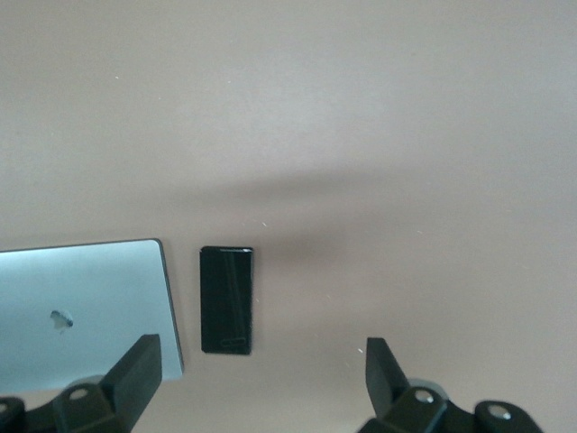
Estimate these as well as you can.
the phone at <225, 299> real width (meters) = 0.072
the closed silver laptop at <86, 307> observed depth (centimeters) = 49.2
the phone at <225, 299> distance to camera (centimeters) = 48.8
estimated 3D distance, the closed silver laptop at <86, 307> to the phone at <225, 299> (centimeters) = 20.1
